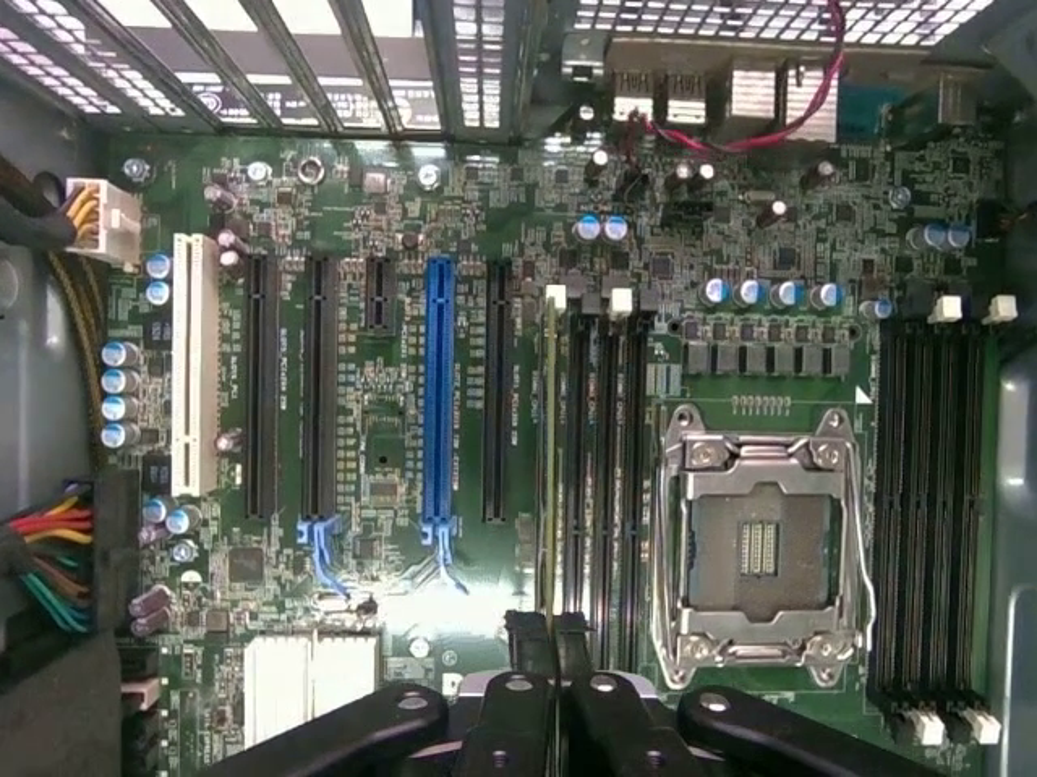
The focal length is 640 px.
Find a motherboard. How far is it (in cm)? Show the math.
Pixel: (456, 387)
Endpoints: (112, 455), (983, 452)
Size in the image = √((983 − 112)² + (455 − 452)²) = 871 px
Real size ≈ 31.0 cm
Depth = focal length × real size ÷ size in the image = 640 × 31.0 ÷ 871 = 22.8 cm
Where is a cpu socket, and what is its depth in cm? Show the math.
Pixel: (757, 533)
Endpoints: (763, 436), (763, 664)
Size in the image = 664 − 436 = 228 px
Real size ≈ 8.2 cm
Depth = focal length × real size ÷ size in the image = 640 × 8.2 ÷ 228 = 23.0 cm
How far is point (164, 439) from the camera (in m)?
0.22
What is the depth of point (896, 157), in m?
0.23
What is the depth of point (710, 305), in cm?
22.5
